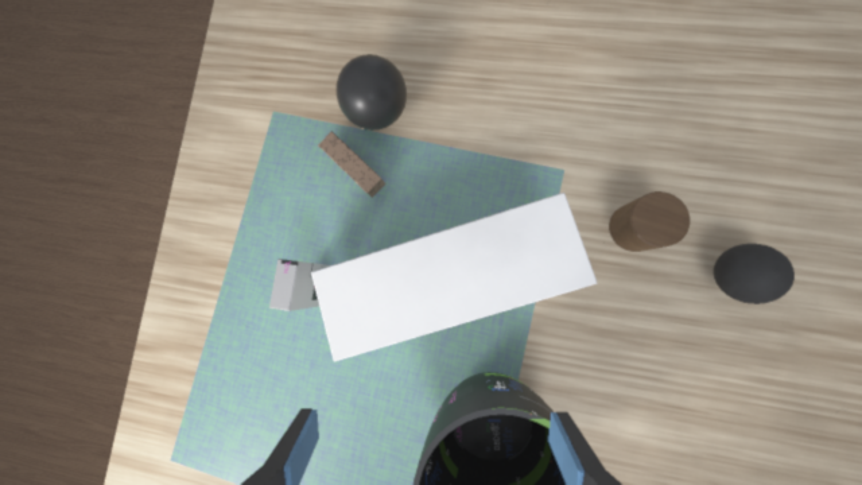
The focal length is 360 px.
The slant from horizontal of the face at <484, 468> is 78 deg.
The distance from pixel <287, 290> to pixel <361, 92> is 15.2 cm.
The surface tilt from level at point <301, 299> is 90 deg.
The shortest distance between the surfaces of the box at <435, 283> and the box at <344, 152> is 5.8 cm.
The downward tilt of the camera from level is 81 deg.
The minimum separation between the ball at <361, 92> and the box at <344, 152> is 1.7 cm.
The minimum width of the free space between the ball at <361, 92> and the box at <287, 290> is 11.5 cm.
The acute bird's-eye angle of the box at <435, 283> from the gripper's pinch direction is 17 deg.
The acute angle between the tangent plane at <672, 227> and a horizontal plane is 0 deg.
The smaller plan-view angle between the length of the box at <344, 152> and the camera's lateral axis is 44 deg.
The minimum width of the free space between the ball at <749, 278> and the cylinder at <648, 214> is 3.6 cm.
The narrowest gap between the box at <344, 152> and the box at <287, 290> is 6.7 cm.
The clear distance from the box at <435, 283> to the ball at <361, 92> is 10.4 cm.
